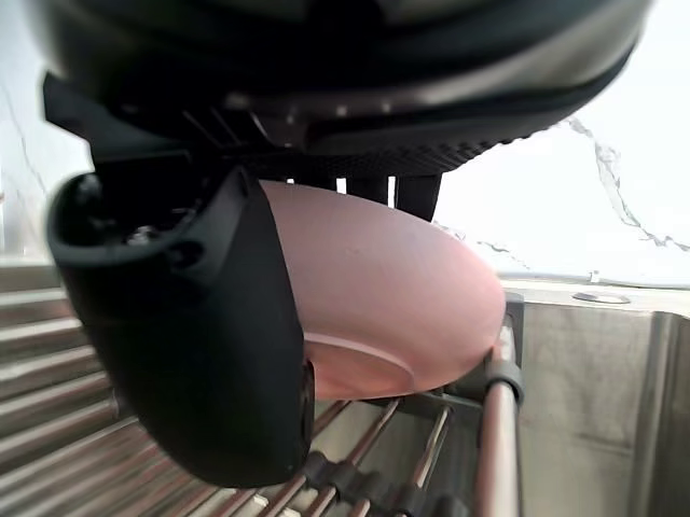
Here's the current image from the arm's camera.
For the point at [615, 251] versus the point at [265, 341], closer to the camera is the point at [265, 341].
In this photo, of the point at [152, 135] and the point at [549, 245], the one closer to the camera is the point at [152, 135].
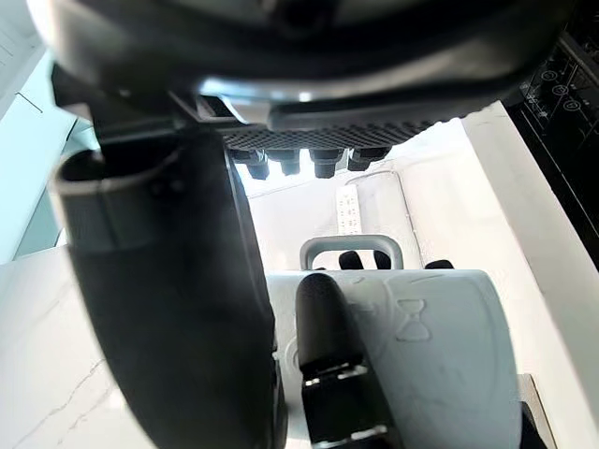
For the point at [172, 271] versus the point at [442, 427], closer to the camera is the point at [172, 271].
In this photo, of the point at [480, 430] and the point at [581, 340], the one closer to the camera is the point at [480, 430].
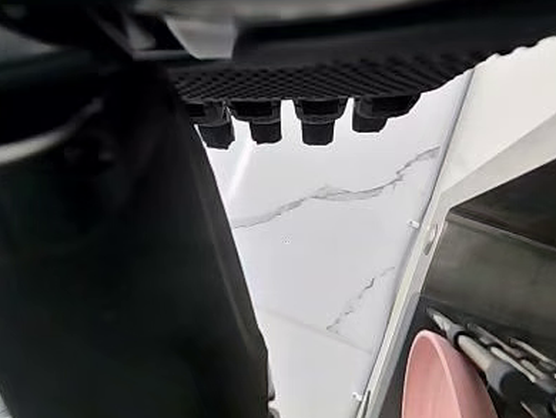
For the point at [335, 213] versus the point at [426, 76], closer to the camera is the point at [426, 76].
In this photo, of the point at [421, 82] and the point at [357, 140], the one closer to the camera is the point at [421, 82].
